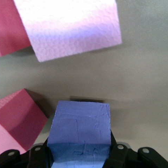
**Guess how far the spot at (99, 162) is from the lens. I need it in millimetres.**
124

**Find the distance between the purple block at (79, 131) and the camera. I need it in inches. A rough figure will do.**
5

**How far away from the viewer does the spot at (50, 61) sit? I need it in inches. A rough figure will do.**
6

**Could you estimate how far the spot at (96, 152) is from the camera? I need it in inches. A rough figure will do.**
5

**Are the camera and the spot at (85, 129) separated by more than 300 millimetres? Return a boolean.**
False

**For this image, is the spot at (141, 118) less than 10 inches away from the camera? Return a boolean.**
True

